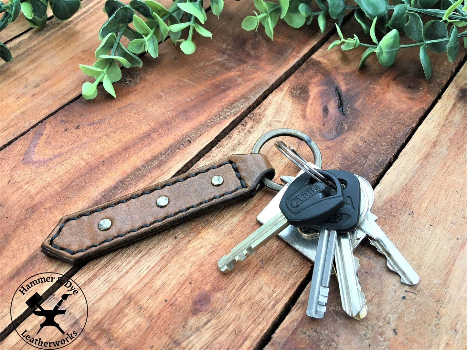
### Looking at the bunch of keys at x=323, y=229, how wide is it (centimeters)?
~8.6 centimeters.

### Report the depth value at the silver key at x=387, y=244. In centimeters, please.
~25.1 centimeters.

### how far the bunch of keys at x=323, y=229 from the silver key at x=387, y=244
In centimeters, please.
~2.9 centimeters.

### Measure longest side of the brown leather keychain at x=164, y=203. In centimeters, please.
~13.4 centimeters.

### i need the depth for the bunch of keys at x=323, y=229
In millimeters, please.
~251 millimeters.

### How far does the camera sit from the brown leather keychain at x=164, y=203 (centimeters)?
~26.4 centimeters.

